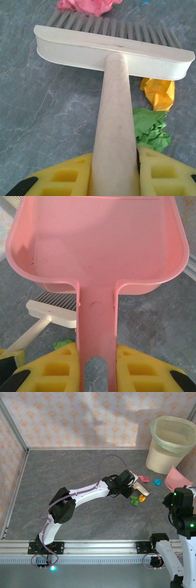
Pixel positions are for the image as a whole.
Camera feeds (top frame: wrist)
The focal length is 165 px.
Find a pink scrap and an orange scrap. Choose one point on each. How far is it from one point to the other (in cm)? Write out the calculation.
Pink scrap: at (91, 3), depth ~ 21.9 cm
Orange scrap: at (159, 94), depth ~ 20.3 cm
Offset across the image ~ 14.9 cm
Depth offset = 21.9 - 20.3 = 1.6 cm
Straight-line distance = sqrt(offset across the image**2 + depth offset**2) = sqrt(14.9**2 + 1.6**2) = 15.0 cm
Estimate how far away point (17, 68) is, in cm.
20.4
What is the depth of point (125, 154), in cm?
7.6
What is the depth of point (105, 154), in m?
0.075
